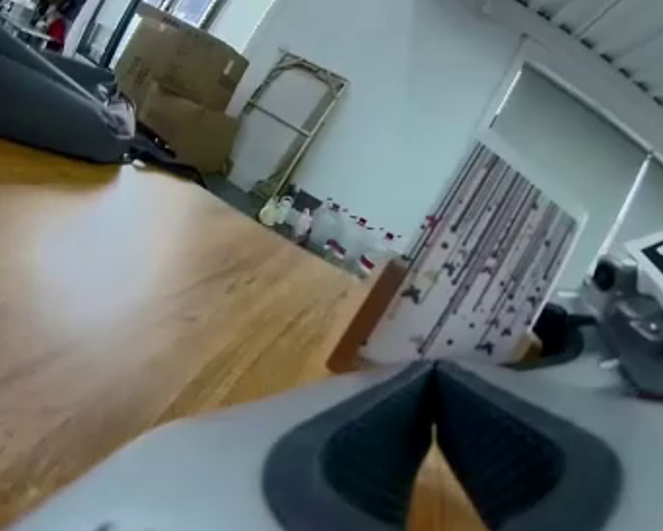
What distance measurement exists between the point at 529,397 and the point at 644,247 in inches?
5.54

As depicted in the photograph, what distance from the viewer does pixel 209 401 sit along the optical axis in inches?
8.30

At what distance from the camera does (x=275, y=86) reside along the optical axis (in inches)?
96.07

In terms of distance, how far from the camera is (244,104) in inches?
101.95

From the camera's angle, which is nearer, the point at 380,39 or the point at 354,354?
the point at 354,354

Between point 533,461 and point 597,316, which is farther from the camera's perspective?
point 597,316

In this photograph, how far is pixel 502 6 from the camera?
167.4 centimetres

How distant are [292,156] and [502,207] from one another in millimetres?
2421

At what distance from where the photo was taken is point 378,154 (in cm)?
238.5

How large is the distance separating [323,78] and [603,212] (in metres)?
3.052

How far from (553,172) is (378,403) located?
117.70 inches

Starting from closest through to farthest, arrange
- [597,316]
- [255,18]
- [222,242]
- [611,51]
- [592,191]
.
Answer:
[597,316] → [222,242] → [611,51] → [592,191] → [255,18]

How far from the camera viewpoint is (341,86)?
227.0 centimetres

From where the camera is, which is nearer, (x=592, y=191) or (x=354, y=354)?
(x=354, y=354)

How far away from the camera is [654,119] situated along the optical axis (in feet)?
4.869

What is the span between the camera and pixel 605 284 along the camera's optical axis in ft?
0.407

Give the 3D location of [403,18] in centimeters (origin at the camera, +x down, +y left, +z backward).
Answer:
(-219.3, -50.6, -201.8)

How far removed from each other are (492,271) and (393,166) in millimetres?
2439

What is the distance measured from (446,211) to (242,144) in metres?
2.709

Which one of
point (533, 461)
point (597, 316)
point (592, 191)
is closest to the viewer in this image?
point (533, 461)

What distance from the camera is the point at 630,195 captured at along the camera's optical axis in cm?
192.0

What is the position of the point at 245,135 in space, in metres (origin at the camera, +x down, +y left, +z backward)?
(-1.105, 0.795, -2.493)

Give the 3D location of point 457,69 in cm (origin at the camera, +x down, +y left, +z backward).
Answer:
(-170.6, -101.2, -201.7)
